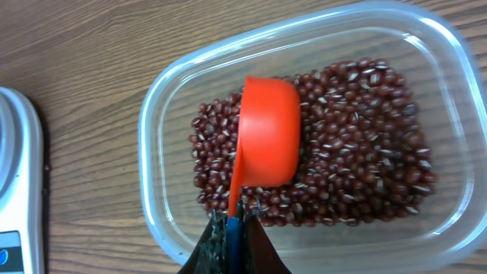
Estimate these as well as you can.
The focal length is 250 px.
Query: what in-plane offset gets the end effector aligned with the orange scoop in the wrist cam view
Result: Right 12 mm and up 21 mm
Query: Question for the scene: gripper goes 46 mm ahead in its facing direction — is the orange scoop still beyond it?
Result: No
